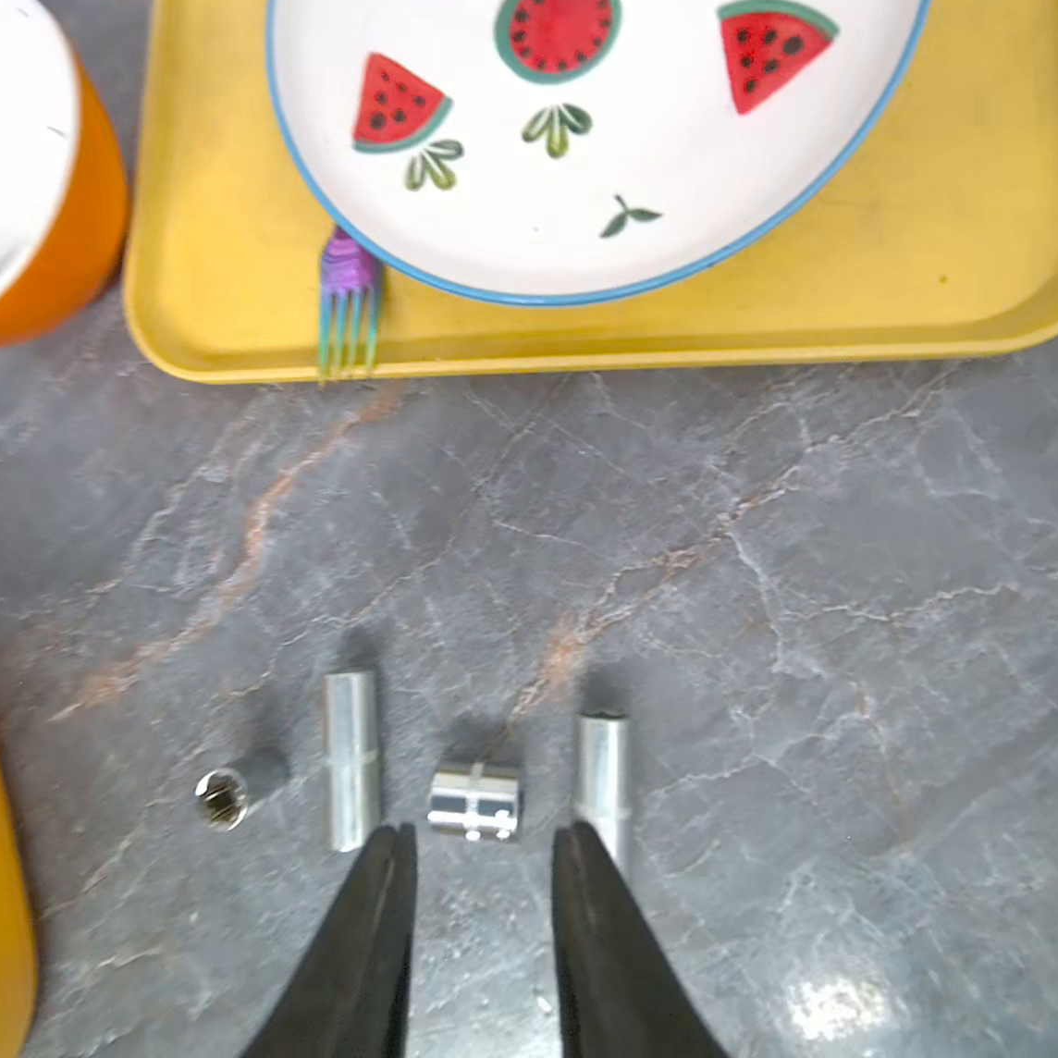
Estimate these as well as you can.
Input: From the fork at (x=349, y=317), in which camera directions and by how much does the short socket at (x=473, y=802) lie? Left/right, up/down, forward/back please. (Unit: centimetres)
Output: 4.4 right, 13.9 down, 3.9 back
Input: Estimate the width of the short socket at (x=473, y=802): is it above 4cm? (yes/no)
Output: no
